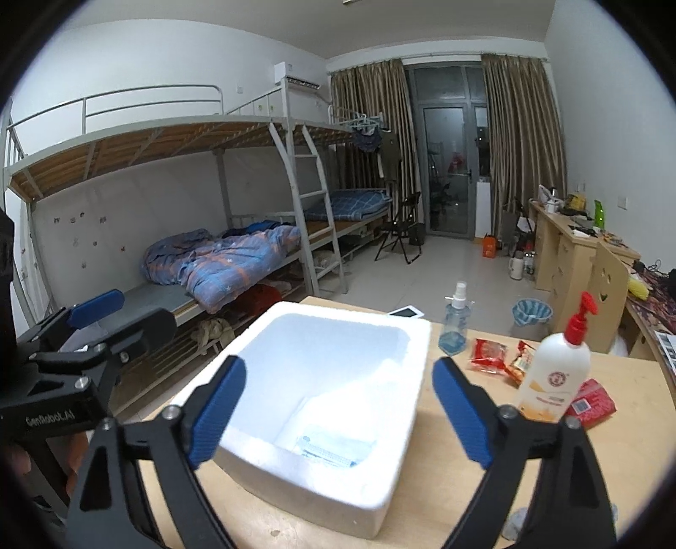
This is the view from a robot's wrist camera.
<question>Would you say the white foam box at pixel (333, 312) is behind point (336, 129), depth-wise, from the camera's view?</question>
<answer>No</answer>
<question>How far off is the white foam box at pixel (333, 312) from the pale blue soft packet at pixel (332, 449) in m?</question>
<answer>Around 0.15 m</answer>
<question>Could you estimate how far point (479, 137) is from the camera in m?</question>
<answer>Around 2.68 m</answer>
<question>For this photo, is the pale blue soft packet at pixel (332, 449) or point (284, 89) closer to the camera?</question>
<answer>The pale blue soft packet at pixel (332, 449)</answer>
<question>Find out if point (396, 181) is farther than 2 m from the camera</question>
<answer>Yes</answer>
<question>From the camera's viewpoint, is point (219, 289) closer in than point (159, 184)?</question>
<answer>Yes</answer>
